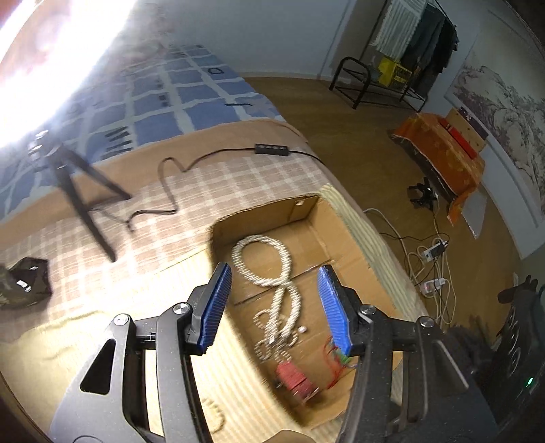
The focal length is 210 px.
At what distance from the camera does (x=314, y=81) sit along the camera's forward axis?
162.0cm

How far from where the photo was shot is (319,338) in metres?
0.233

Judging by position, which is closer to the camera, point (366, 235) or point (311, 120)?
point (366, 235)

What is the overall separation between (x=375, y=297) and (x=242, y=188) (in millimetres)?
264

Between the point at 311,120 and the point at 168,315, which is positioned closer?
the point at 168,315

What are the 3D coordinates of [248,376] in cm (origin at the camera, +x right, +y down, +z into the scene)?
(-2.9, 19.2, 19.6)

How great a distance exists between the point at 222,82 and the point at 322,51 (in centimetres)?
142.0

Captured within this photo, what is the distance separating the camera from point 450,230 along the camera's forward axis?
94.5 cm

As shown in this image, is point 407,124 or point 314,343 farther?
point 407,124

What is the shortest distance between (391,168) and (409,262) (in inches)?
23.93

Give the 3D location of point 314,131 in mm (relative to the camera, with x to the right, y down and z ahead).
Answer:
(233, -471, 1110)

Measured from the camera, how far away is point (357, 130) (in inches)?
49.16

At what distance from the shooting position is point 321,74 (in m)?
1.663

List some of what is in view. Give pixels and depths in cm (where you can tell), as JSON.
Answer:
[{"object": "black tripod", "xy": [71, 192]}, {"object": "black controller", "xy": [271, 149], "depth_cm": 40.3}, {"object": "box", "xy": [341, 228], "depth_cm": 26.9}]

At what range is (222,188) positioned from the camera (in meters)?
0.337

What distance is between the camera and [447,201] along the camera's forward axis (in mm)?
1109

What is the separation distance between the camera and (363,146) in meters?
1.145

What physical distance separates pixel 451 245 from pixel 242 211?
49.61 inches
